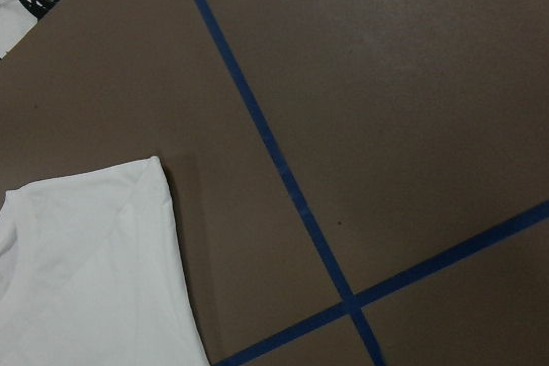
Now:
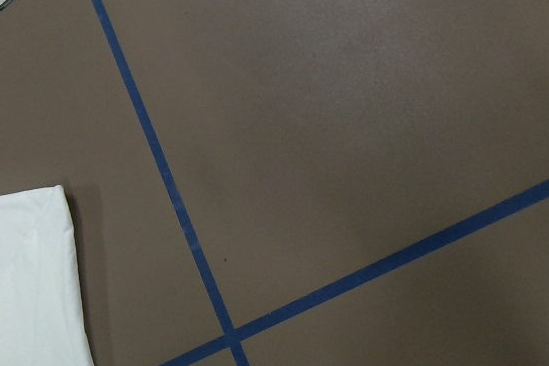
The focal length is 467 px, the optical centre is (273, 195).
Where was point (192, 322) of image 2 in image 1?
[306, 289]
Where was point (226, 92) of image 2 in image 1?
[331, 47]
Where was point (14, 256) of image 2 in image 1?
[109, 232]
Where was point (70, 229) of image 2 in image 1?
[168, 200]
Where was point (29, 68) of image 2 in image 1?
[112, 40]
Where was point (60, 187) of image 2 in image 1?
[156, 158]
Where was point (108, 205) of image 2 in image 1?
[206, 175]
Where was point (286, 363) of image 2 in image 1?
[415, 328]
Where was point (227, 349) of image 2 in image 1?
[347, 316]
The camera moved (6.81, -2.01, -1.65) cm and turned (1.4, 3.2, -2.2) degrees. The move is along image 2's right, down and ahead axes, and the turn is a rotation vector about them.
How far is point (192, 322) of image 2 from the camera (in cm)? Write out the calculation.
Same point in image 1: (306, 289)
Lens distortion: small
Corrected for the turn = (306, 289) rotated by (-1.4, -3.2, 2.2) degrees = (276, 301)
Shift in x = 276 - 192 = 84 px
Pixels from centre = 276 - 273 = 3 px
Depth = (focal length * move right - pixels from centre * move ahead) / shift = (467 * 6.81 - 3 * (-1.65)) / 84 = (3180.27 - (-4.95)) / 84 = 3185.22 / 84 = 37.9 cm
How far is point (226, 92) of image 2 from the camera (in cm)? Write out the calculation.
Same point in image 1: (331, 47)
Lens distortion: small
Corrected for the turn = (331, 47) rotated by (-1.4, -3.2, 2.2) degrees = (310, 62)
Shift in x = 310 - 226 = 84 px
Pixels from centre = 310 - 273 = 37 px
Depth = (focal length * move right - pixels from centre * move ahead) / shift = (467 * 6.81 - 37 * (-1.65)) / 84 = (3180.27 - (-61.05)) / 84 = 3241.32 / 84 = 38.6 cm
